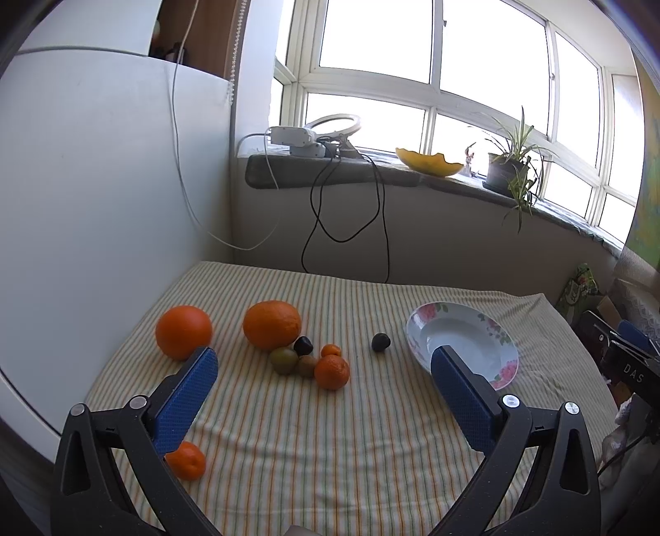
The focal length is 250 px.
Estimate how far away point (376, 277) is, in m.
0.685
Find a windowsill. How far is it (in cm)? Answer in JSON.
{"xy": [395, 174], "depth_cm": 55.1}
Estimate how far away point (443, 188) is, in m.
0.554
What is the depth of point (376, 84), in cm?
101.1
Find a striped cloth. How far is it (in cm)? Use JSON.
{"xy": [374, 457], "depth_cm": 19.3}
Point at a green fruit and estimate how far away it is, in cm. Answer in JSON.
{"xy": [283, 358], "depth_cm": 27.6}
